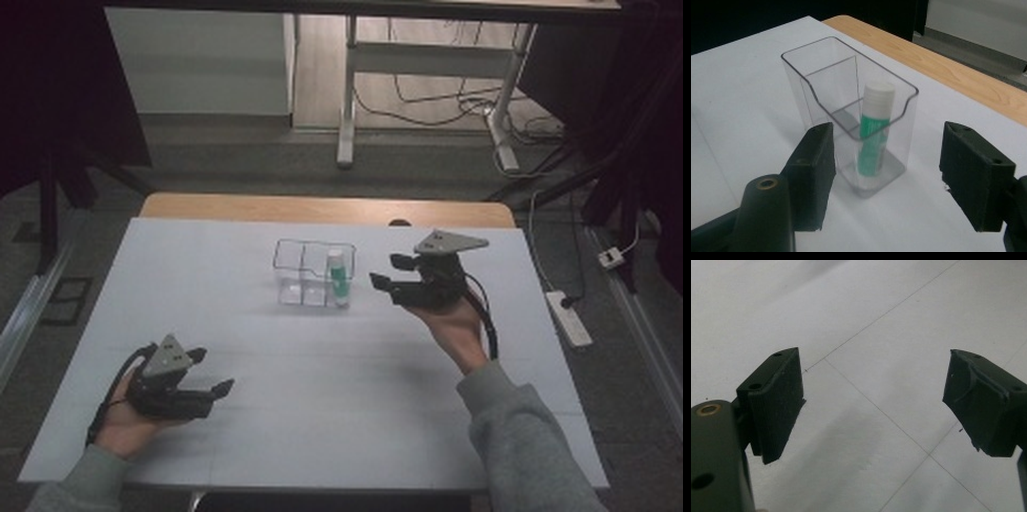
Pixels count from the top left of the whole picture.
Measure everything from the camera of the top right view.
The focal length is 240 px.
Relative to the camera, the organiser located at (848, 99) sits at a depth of 0.264 m.
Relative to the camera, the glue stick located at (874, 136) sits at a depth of 0.169 m.
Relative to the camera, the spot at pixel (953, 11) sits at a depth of 1.623 m.
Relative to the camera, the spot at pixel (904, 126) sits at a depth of 0.187 m.
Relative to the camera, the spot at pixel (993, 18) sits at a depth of 1.442 m.
